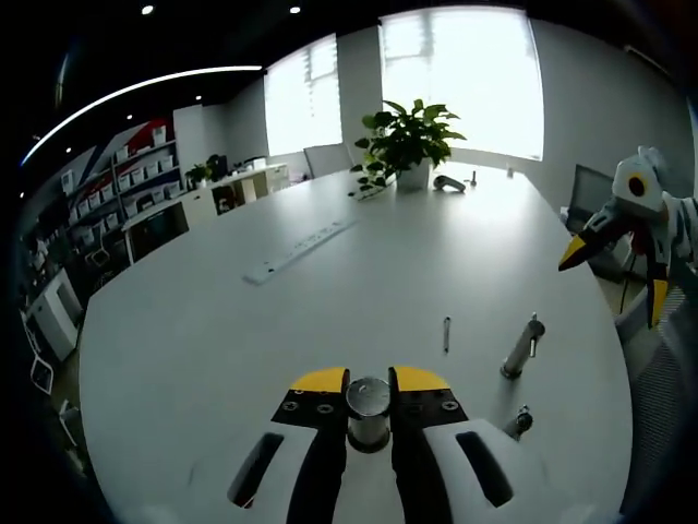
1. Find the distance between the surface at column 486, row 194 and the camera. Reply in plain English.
The surface at column 486, row 194 sits 78.0 cm from the camera.
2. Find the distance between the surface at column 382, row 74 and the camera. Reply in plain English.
The surface at column 382, row 74 sits 197.4 cm from the camera.
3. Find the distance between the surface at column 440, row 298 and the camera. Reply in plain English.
The surface at column 440, row 298 sits 29.8 cm from the camera.
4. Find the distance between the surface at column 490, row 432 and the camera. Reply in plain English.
The surface at column 490, row 432 sits 5.1 cm from the camera.
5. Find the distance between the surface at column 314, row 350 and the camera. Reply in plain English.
The surface at column 314, row 350 sits 23.7 cm from the camera.
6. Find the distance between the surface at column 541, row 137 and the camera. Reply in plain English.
The surface at column 541, row 137 sits 148.9 cm from the camera.
